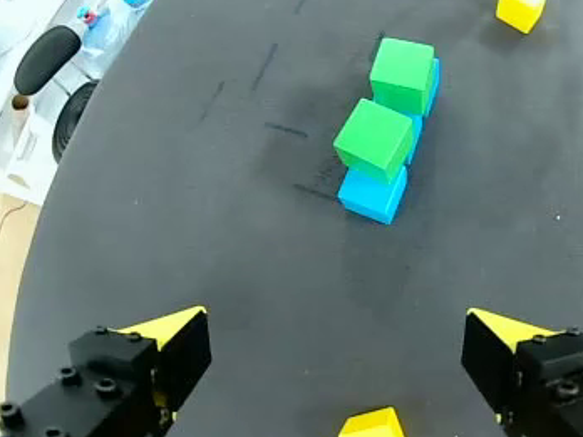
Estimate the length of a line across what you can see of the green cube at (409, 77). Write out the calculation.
Actual size ≈ 3.4 cm
Endpoints: (372, 66), (433, 84)
Size in the image = √((433 - 372)² + (84 - 66)²) = 64 px
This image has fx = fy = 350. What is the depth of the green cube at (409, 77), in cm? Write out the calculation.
Distance = focal length · actual size / size in the image = 350 · 3.4 / 64 = 18.6 cm
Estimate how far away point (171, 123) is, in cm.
27.9
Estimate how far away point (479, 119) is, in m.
0.222
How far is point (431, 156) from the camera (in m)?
0.222
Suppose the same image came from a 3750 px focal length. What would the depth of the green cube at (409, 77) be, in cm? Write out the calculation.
Distance = focal length · actual size / size in the image = 3750 · 3.4 / 64 = 199.2 cm
